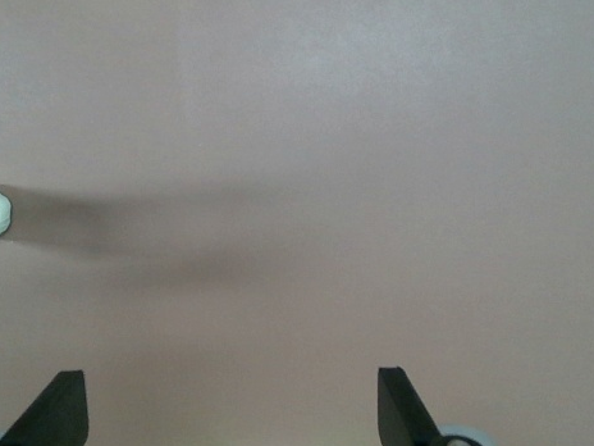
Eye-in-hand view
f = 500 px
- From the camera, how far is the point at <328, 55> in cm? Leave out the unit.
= 60.4
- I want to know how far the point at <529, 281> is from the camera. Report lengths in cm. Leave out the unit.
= 67.6
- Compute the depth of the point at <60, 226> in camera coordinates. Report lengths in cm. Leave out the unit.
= 64.5
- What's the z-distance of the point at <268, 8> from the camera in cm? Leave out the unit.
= 59.0
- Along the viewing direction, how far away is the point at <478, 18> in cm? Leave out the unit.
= 59.9
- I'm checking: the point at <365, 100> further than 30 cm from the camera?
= Yes.
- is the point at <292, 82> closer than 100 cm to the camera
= Yes.
